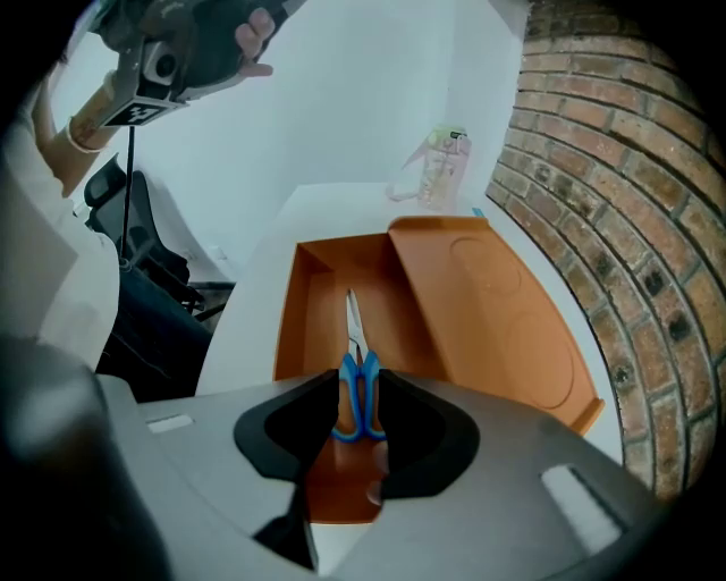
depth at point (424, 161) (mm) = 308
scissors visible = Yes
